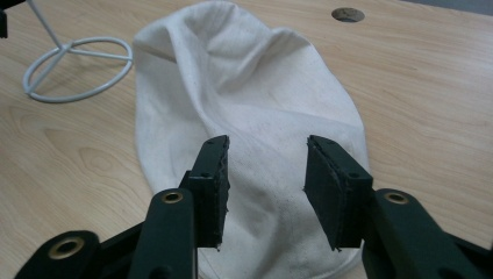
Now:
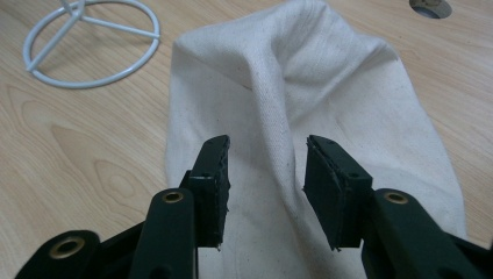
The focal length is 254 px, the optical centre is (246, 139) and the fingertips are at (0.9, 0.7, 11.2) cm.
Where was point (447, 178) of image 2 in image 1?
[353, 117]
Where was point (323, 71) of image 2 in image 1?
[239, 47]
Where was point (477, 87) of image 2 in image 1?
[386, 63]
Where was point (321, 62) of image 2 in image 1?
[236, 41]
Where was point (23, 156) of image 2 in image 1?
[21, 152]
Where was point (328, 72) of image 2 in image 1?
[243, 48]
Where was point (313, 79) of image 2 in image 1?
[232, 53]
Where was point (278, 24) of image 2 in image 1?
[191, 11]
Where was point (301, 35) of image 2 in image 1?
[217, 23]
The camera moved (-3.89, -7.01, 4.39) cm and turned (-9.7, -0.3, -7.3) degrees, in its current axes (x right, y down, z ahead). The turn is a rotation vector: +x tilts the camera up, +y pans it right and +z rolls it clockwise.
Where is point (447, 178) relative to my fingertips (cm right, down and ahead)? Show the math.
Match in image 1: (353, 117)
Lens distortion: small
Corrected for the turn = (353, 117) rotated by (9.7, 0.3, 7.3) degrees = (362, 87)
Parallax in y = 87 − 178 = -91 px
Pixels from centre = 87 − 139 = -52 px
Depth = (focal length × move down − pixels from centre × move ahead) / parallax = (254 × (-7.01) − (-52) × 4.39) / (-91) = (-1780.54 − (-228.28)) / (-91) = -1552.26 / (-91) = 17.1 cm
Right of the camera ≈ 13.7 cm
Down from the camera ≈ 2.7 cm
From the fingertips = (right, down, depth) − fingertips = (13.7, 2.7, 17.1) − (0.9, 0.7, 11.2) = (12.8, 2.0, 5.9) cm
Between the fingers? no
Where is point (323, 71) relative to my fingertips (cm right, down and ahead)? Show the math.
Match in image 1: (239, 47)
Lens distortion: small
Corrected for the turn = (239, 47) rotated by (9.7, 0.3, 7.3) degrees = (255, -5)
Parallax in y = -5 − 71 = -76 px
Pixels from centre = -5 − 139 = -144 px
Depth = (focal length × move down − pixels from centre × move ahead) / parallax = (254 × (-7.01) − (-144) × 4.39) / (-76) = (-1780.54 − (-632.16)) / (-76) = -1148.38 / (-76) = 15.1 cm
Right of the camera = (x − centre x) × depth / focal length = (323 − 246) × 15.1 / 254 = 4.6 cm
Down from the camera = (y − centre y) × depth / focal length = (71 − 139) × 15.1 / 254 = -4.0 cm
From the fingertips = (right, down, depth) − fingertips = (4.6, -4.0, 15.1) − (0.9, 0.7, 11.2) = (3.7, -4.7, 3.9) cm
Between the fingers? no
